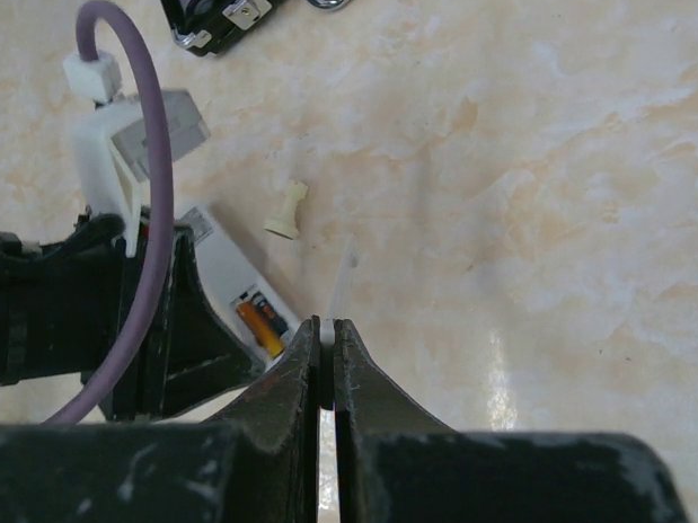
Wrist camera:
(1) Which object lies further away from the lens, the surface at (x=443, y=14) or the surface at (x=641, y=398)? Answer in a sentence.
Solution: The surface at (x=443, y=14) lies farther out.
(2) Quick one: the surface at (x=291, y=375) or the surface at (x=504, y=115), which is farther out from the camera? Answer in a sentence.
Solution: That's the surface at (x=504, y=115).
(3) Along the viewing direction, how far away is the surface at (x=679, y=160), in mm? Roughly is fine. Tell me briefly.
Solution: 242 millimeters.
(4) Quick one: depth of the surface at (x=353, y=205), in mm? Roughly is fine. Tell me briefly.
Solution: 322 millimeters or so.
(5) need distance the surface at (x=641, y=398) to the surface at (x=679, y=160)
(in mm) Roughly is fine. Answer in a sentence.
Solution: It comes to 119 millimeters.
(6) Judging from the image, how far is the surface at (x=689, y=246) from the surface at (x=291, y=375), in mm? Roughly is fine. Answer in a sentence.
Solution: The distance is about 227 millimeters.
